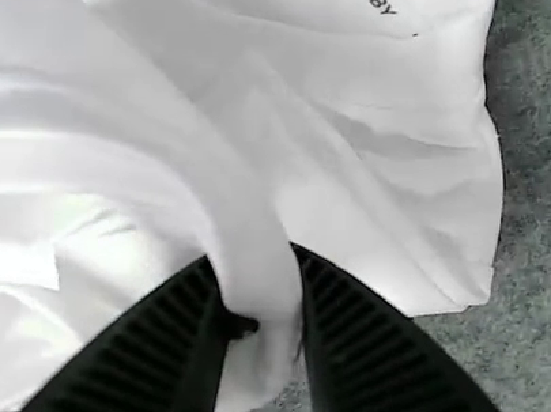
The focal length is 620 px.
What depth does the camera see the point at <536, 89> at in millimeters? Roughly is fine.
166 millimeters from the camera.
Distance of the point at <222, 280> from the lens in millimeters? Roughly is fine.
About 116 millimeters from the camera.
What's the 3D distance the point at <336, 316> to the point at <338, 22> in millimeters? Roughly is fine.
It's about 82 millimeters.
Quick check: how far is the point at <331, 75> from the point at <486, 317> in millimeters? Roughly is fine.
It comes to 96 millimeters.
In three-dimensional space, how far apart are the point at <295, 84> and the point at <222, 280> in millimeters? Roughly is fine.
About 63 millimeters.
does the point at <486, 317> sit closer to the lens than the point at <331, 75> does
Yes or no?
No.
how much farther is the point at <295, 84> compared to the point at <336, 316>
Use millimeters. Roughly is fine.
I'd say 57 millimeters.
